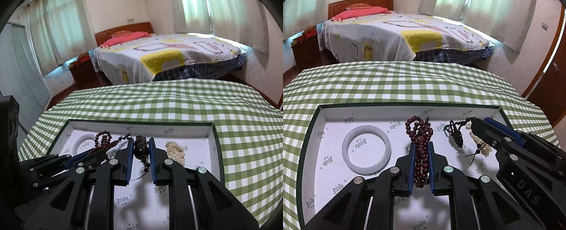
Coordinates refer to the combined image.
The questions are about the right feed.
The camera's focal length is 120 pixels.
Question: Find the distance between the counter @ (400, 79) and the camera.
Answer: About 0.254 m

Question: how far away is the spot at (459, 82) from the camera in this shot
Answer: About 0.282 m

Question: am i right that the spot at (516, 143) is further from camera than the spot at (469, 55)
Answer: Nope

Question: in the picture how much farther away the spot at (353, 53) is than the spot at (404, 165)
Answer: About 0.484 m

Question: Which would the camera see as farther away: the spot at (378, 19) or the spot at (408, 52)?
Answer: The spot at (378, 19)

Question: Between the spot at (469, 55) and the counter @ (400, 79), how far is it?
Answer: About 0.810 m

Question: How far is the spot at (408, 52) away from the spot at (459, 82)?
Answer: About 0.203 m

